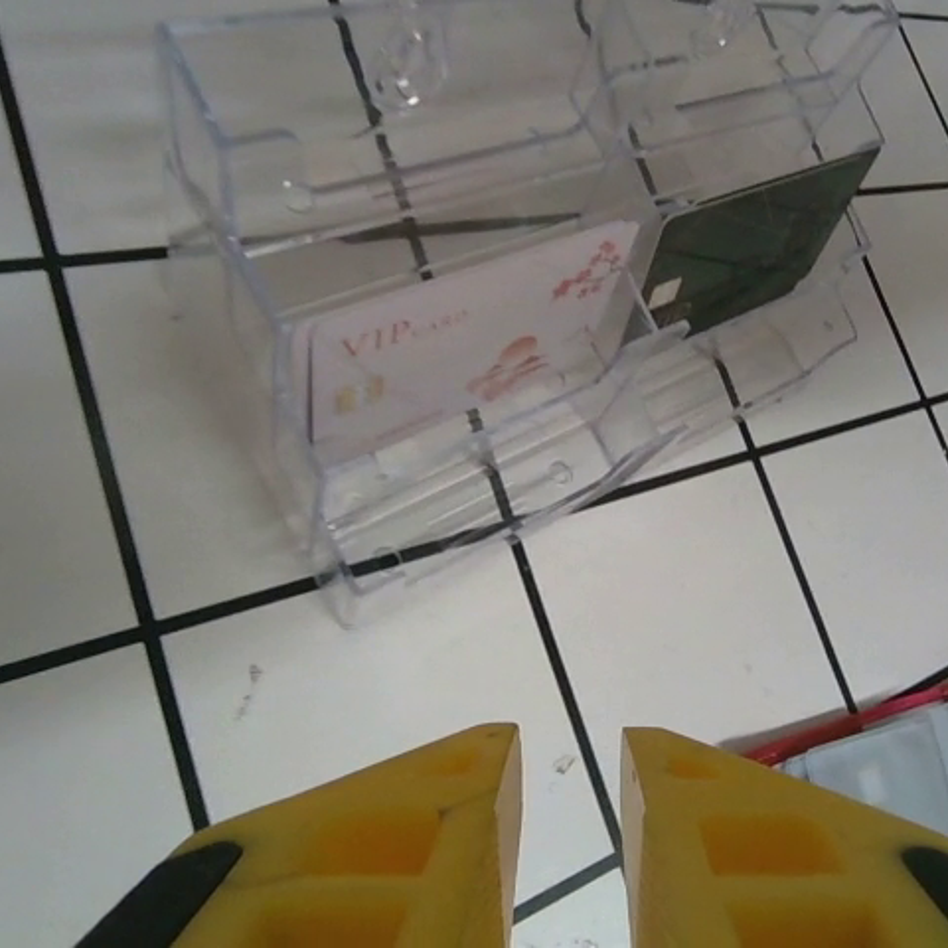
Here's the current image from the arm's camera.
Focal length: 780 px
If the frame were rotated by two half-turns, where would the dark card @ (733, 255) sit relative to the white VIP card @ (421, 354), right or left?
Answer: right
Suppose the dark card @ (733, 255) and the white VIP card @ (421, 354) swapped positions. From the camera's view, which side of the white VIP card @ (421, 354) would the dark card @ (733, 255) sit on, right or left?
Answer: left
